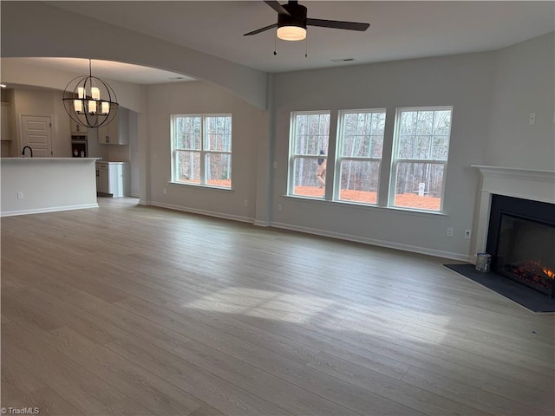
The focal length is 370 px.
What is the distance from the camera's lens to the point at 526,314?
3.43 m

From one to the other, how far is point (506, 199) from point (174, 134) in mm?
6535

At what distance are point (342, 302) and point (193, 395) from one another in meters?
1.80

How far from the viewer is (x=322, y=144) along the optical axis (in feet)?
20.6

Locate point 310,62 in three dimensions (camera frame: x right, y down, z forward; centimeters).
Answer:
(49, -220, 562)

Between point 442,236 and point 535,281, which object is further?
point 442,236

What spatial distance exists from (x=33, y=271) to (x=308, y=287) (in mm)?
3031

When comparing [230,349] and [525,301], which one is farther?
[525,301]

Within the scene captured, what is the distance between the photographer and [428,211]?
536cm

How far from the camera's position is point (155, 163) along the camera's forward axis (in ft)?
28.6

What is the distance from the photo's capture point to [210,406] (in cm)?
208

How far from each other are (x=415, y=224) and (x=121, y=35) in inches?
180

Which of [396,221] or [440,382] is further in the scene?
[396,221]

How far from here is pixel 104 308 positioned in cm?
323

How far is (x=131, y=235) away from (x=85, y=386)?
3.89 metres

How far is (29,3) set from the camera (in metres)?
3.54

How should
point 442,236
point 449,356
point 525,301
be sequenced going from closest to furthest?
point 449,356
point 525,301
point 442,236

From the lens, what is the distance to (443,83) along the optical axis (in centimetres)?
502

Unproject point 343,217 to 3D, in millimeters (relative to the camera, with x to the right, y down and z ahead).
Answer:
(1091, 164, 6098)

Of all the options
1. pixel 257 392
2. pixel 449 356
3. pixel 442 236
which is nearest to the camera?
pixel 257 392

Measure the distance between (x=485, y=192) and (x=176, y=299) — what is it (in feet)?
13.1

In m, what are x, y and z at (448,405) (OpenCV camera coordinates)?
(0.99, 1.14, 2.15)

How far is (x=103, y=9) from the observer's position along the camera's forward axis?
3.71 meters
